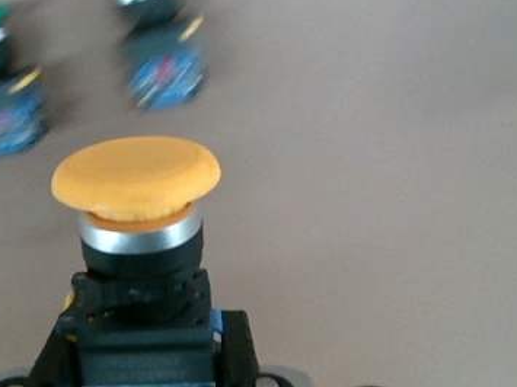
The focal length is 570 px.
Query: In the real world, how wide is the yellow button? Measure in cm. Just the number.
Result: 3.8
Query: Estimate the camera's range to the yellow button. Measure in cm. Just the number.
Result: 12.6
